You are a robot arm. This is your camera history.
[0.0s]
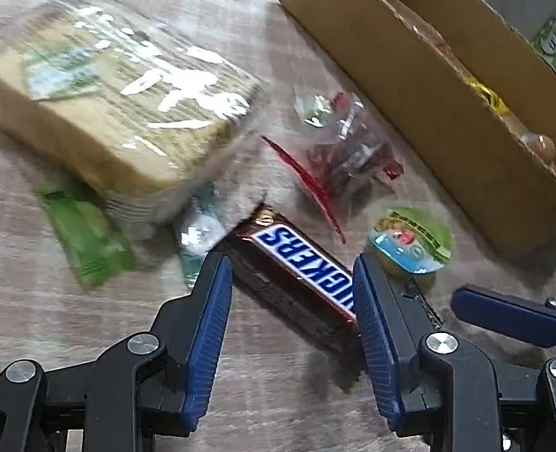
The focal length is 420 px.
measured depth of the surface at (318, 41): 263 millimetres
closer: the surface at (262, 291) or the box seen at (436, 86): The surface at (262, 291)
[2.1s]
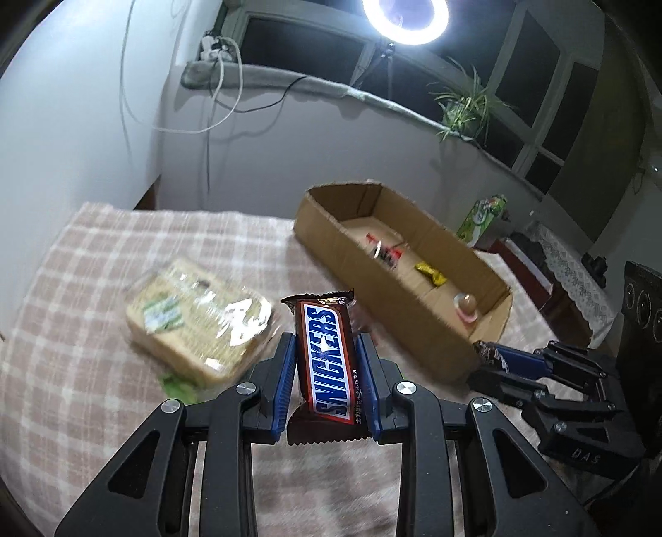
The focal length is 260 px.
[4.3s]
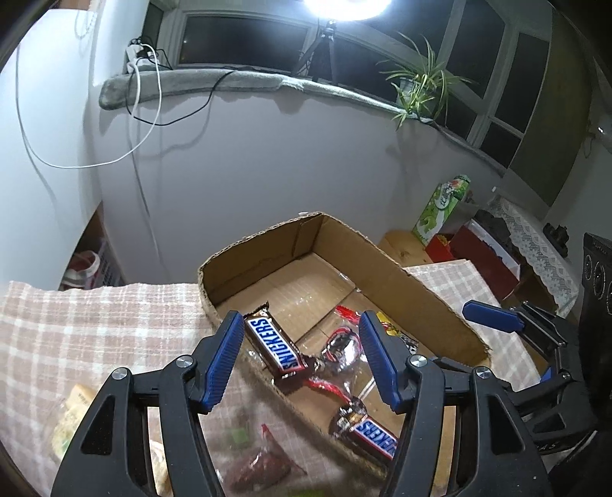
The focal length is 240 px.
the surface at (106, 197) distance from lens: 455 millimetres
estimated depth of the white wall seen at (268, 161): 543 millimetres
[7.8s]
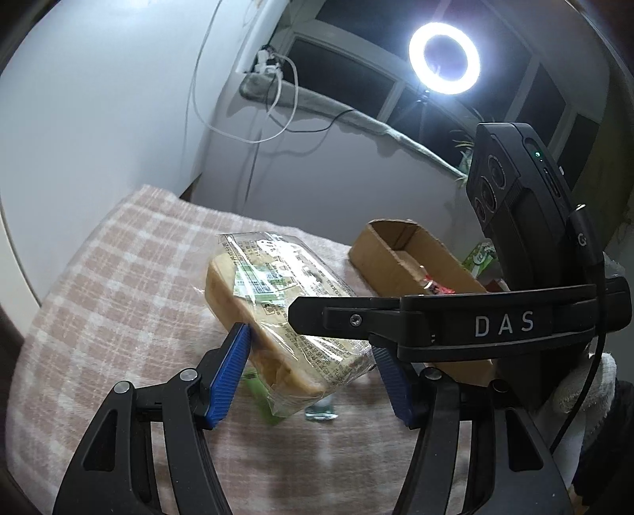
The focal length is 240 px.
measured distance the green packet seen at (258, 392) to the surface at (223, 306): 78 millimetres
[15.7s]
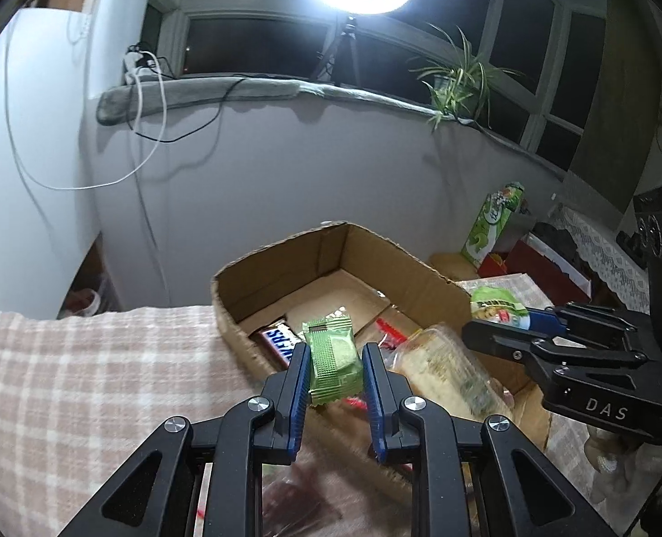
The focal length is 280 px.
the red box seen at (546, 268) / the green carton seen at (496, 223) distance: 218 millimetres
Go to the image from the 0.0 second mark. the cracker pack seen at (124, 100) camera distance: 144 millimetres
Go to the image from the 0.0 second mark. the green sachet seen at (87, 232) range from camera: 141 millimetres
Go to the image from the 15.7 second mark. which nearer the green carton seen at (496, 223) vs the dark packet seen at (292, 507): The dark packet
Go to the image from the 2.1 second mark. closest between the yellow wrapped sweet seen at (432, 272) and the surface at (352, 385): The surface at (352, 385)
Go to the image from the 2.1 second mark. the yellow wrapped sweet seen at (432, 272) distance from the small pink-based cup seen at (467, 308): 69 millimetres
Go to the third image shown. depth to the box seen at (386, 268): 239 millimetres
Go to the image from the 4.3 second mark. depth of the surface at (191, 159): 481 millimetres
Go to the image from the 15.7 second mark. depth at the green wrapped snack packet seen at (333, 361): 114 millimetres
